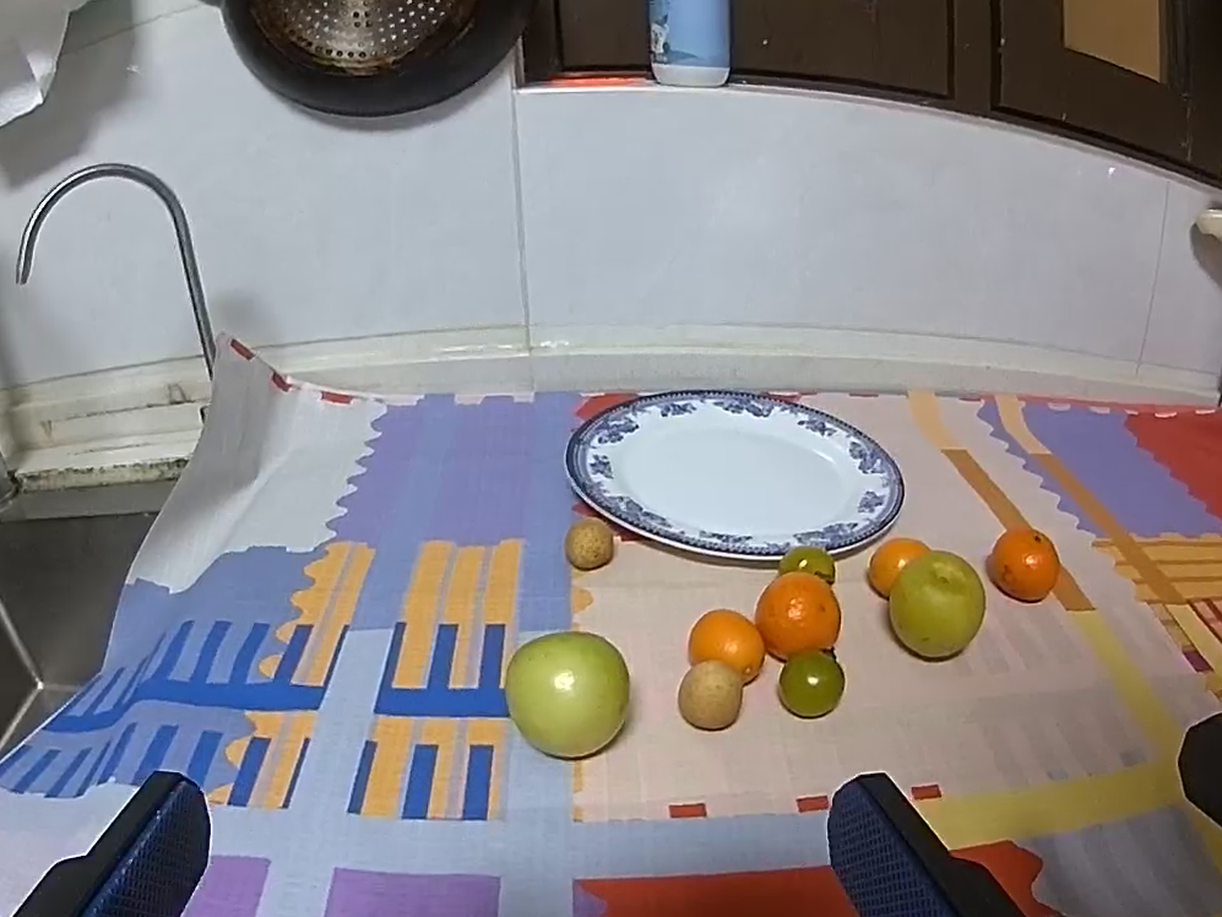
The green fruit at 564,681 less wide than 10cm?
yes

Distance, the green fruit at 564,681 to the small brown round fruit at 713,692? [centimetres] Number only.
6.3

Quick one: depth of the blue-rimmed white plate? [centimetres] Number only.
47.3

